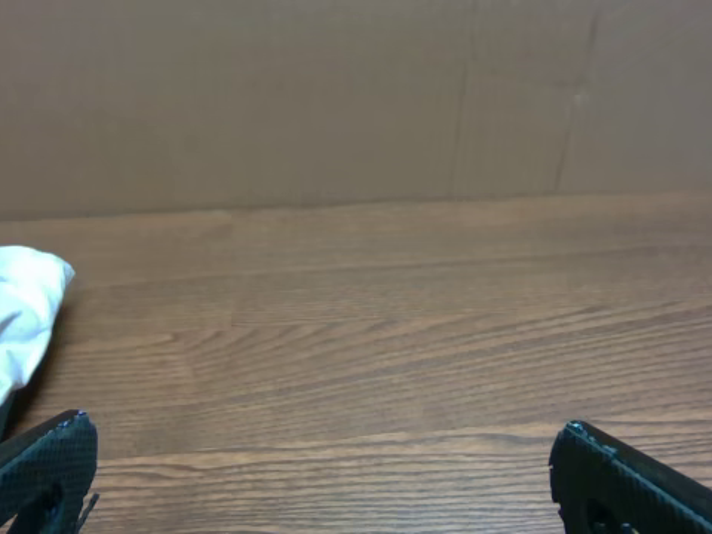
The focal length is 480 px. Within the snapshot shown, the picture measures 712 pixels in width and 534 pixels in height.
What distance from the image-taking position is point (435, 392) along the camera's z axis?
0.337m

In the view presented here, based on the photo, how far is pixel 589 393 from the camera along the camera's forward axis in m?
0.340

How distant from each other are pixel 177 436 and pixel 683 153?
69.8cm

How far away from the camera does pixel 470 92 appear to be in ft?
1.885

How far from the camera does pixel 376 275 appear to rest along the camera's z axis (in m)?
0.472

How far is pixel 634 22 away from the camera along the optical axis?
0.560m

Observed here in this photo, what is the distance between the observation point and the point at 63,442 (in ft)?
0.265

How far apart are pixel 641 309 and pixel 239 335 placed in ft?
1.132

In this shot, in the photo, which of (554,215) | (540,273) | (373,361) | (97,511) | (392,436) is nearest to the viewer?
(97,511)

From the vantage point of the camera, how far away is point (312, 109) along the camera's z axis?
0.559 m

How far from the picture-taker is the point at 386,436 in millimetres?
303

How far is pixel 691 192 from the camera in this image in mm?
667

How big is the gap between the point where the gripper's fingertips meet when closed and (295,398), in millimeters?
243

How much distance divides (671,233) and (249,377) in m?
0.495

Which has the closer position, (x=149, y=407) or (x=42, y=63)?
(x=149, y=407)

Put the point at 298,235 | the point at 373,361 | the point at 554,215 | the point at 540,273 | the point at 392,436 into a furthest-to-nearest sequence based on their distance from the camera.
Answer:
the point at 554,215 → the point at 298,235 → the point at 540,273 → the point at 373,361 → the point at 392,436

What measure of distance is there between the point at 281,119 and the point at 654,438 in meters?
0.466

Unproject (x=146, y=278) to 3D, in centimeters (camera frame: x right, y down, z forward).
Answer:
(-20.6, 1.1, 46.0)

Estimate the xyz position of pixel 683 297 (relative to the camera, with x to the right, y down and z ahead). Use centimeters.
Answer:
(29.4, 2.7, 44.8)

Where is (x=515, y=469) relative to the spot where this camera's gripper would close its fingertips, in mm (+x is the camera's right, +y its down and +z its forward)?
(99, 84, 190)

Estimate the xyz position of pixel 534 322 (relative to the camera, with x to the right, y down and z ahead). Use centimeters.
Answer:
(14.8, 4.6, 41.0)

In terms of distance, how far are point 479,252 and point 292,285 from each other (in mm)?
202

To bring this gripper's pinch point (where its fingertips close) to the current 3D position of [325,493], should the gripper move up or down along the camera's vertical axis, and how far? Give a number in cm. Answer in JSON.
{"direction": "down", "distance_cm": 9.2}

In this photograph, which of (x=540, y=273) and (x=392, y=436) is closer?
(x=392, y=436)

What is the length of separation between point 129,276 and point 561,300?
40.7 cm

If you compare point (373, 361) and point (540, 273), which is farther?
point (540, 273)

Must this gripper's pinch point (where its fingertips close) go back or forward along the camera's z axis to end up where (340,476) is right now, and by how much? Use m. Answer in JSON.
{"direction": "forward", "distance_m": 0.182}
